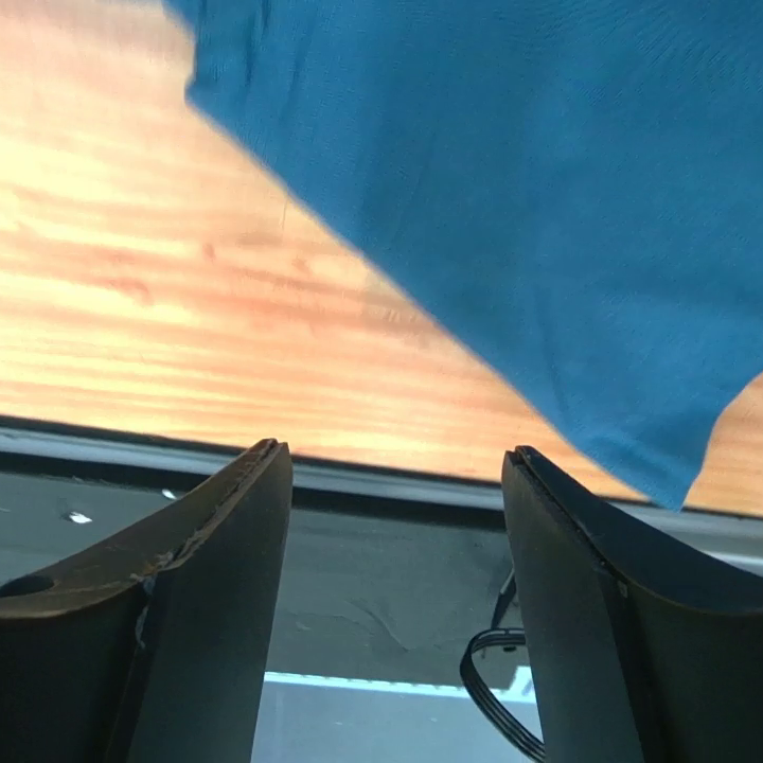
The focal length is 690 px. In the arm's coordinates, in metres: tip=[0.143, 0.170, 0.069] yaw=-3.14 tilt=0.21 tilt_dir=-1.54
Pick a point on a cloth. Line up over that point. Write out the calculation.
Cloth: at (634, 176)
Where the gripper would land: (397, 311)
Gap right in the picture ≈ 0.059 m
Gap up in the picture ≈ 0.040 m
Picture right, in the arm's axes = (cos(yaw), sin(yaw)) = (cos(-3.14), sin(-3.14)) = (-1.000, -0.002)
Picture up, in the arm's axes = (-sin(yaw), cos(yaw)) = (0.002, -1.000)
Move = gap right × picture right + gap up × picture up = 0.059 × (-1.000, -0.002) + 0.040 × (0.002, -1.000) = (-0.059, -0.040) m
Goal = tip + move = (0.143, 0.170) + (-0.059, -0.040) = (0.084, 0.130) m
Length of the move = √((-0.059)² + (-0.040)²) = 0.071 m
Lined up already (within 0.02 m)? 0.071 ≥ 0.02, so no
